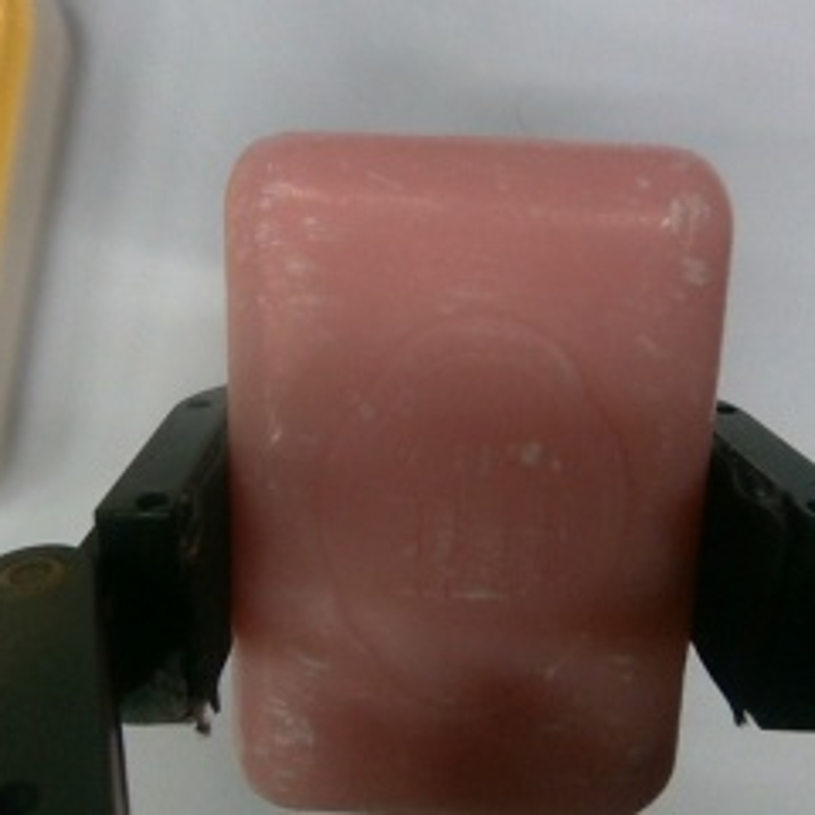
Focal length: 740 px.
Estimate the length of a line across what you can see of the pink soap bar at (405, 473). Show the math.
Actual size ≈ 4.5 cm
Endpoints: (236, 473), (704, 473)
Size in pixels = 704 − 236 = 468 px
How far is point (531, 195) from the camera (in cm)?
6.2
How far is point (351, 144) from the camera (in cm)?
6.8
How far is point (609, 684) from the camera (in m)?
0.069
